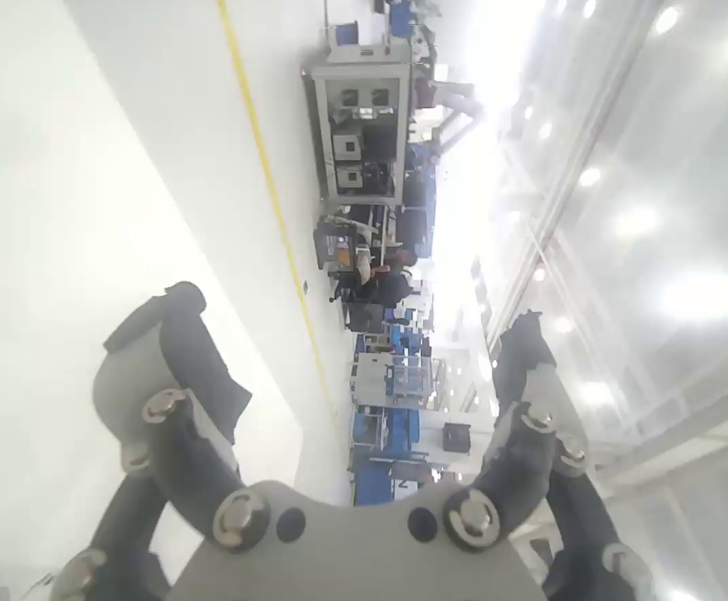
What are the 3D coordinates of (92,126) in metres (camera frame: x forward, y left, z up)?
(0.284, 0.249, 0.159)

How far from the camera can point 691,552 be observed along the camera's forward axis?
270.1cm

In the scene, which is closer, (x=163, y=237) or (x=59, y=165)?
(x=59, y=165)

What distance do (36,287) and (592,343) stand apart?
461.8cm

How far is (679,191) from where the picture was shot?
2.881m

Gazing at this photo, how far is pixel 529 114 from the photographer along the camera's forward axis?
190.83 inches

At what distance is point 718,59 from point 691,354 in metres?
2.505

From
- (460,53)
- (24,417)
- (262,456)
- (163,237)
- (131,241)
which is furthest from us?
(460,53)

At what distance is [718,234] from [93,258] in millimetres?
3993

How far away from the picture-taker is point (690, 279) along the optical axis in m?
2.765

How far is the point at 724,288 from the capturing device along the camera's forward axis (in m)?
2.524

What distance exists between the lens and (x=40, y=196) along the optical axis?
0.791ft

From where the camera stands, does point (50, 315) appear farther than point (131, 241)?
No

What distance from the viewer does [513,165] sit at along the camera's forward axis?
4.864 meters

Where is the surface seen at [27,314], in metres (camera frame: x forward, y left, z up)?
(0.231, 0.255, -0.011)

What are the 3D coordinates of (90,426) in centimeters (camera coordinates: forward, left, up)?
(27.9, 25.2, -11.7)

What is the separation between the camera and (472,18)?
4262 mm

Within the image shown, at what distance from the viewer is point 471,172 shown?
15.839 feet

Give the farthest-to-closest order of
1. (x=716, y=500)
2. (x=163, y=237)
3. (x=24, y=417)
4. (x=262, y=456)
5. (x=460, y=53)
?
(x=460, y=53), (x=716, y=500), (x=262, y=456), (x=163, y=237), (x=24, y=417)

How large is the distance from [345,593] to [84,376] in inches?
13.24

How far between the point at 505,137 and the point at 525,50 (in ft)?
3.704

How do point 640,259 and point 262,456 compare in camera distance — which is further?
point 640,259

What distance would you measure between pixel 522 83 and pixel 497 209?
1.941 meters
